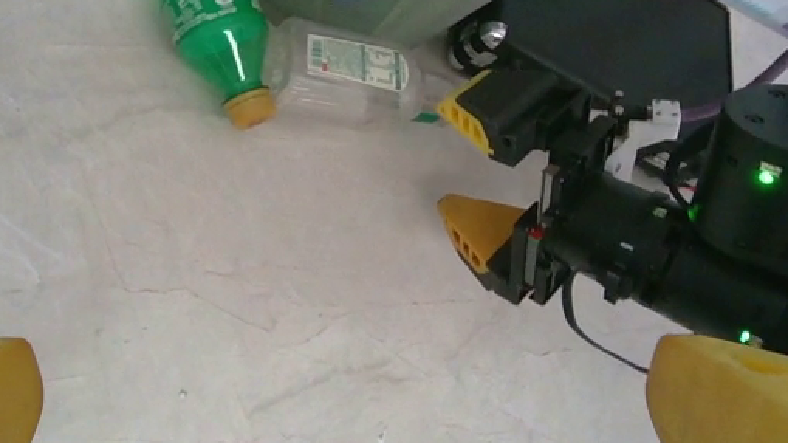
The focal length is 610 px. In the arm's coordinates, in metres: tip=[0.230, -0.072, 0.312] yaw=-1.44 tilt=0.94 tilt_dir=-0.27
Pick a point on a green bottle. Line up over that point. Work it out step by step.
Green bottle: at (205, 5)
Going straight down, the gripper lands at: (92, 380)
Offset right in the picture ≈ 0.028 m
Offset up in the picture ≈ 0.215 m
Picture right, in the arm's axes = (cos(yaw), sin(yaw)) = (cos(-1.44), sin(-1.44)) = (0.130, -0.991)
Picture up, in the arm's axes = (-sin(yaw), cos(yaw)) = (0.991, 0.130)
Move = offset right × picture right + offset up × picture up = 0.028 × (0.130, -0.991) + 0.215 × (0.991, 0.130) = (0.217, 0.000) m
Goal = tip + move = (0.230, -0.072) + (0.217, 0.000) = (0.447, -0.072) m
Distance to move = √(0.217² + 0.000²) = 0.217 m
Already lined up (within 0.02 m)? 0.217 ≥ 0.02, so no
